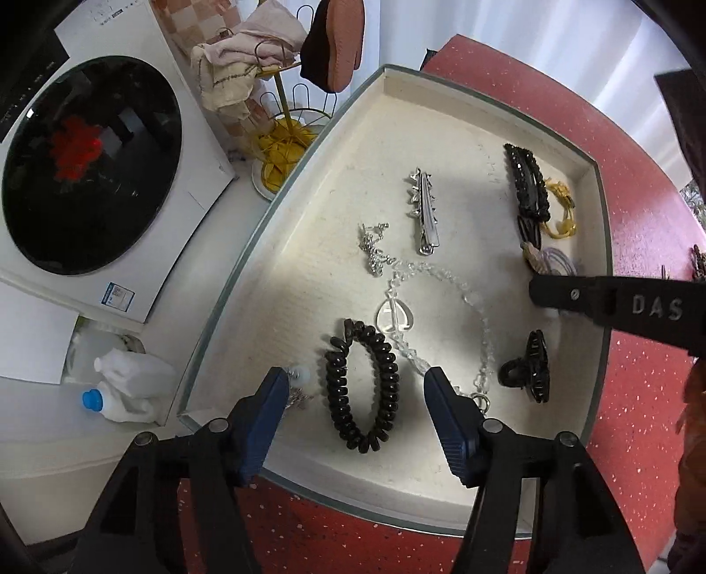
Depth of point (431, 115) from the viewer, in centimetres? Around 18.7 centimetres.
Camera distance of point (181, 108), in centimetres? 43.3 centimetres from the camera.
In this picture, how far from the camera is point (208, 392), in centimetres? Roughly 12.2 centimetres from the viewpoint.
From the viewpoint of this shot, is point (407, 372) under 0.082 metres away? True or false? false
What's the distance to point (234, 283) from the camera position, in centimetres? Estimated at 12.0 centimetres.
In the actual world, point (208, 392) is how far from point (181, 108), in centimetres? ~69.5 centimetres
